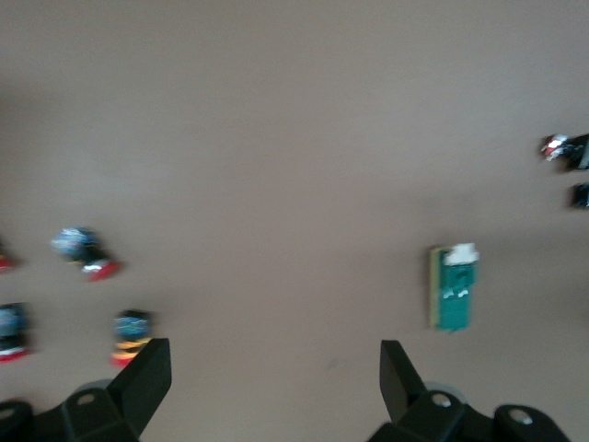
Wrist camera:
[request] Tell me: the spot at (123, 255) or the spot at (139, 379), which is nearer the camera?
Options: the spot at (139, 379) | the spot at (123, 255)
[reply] the spot at (139, 379)
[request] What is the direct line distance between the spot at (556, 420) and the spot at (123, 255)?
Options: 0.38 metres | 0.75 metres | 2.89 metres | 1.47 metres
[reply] 0.75 metres
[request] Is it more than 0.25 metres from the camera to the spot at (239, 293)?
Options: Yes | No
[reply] Yes
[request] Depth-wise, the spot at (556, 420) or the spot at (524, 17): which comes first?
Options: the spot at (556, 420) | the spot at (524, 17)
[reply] the spot at (524, 17)
